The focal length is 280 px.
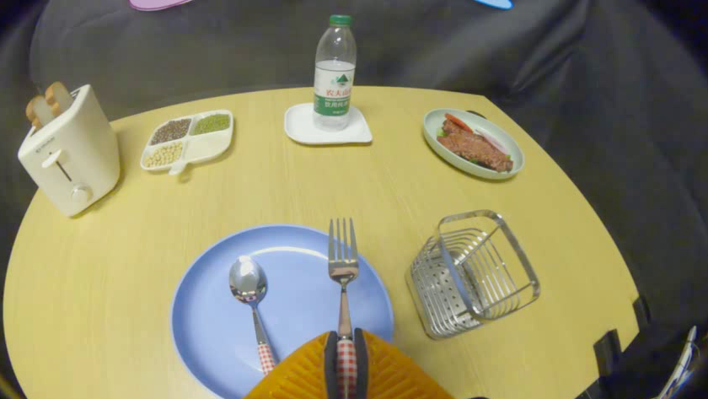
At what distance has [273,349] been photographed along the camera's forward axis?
0.669 ft

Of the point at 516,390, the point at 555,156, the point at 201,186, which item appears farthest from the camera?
the point at 555,156

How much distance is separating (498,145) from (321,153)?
0.350 metres

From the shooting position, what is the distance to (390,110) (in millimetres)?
557

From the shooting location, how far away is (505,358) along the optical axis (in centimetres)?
21.6

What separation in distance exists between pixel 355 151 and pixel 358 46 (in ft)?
1.300

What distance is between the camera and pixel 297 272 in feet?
0.864

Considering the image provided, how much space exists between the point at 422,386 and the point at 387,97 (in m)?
0.638

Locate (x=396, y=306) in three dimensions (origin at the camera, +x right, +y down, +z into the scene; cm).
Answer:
(4.4, 12.3, 25.8)

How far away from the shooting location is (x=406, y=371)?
0.089 meters

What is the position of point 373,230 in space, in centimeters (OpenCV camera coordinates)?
(2.4, 4.2, 32.7)

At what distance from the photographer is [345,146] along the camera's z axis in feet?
1.444

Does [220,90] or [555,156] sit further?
[555,156]

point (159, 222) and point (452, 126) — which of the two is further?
point (452, 126)

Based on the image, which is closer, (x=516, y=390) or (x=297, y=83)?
(x=516, y=390)

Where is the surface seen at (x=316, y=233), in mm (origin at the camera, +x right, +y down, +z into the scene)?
(-38, 39, 276)

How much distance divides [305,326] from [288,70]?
65.3cm

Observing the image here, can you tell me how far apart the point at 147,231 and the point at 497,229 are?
1.327 ft

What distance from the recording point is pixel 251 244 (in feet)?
0.884

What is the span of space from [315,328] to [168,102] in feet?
2.369

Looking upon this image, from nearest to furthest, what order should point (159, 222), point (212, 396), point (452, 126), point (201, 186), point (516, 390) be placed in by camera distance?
1. point (212, 396)
2. point (516, 390)
3. point (159, 222)
4. point (201, 186)
5. point (452, 126)

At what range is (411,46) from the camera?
622mm

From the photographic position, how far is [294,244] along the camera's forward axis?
0.280 metres
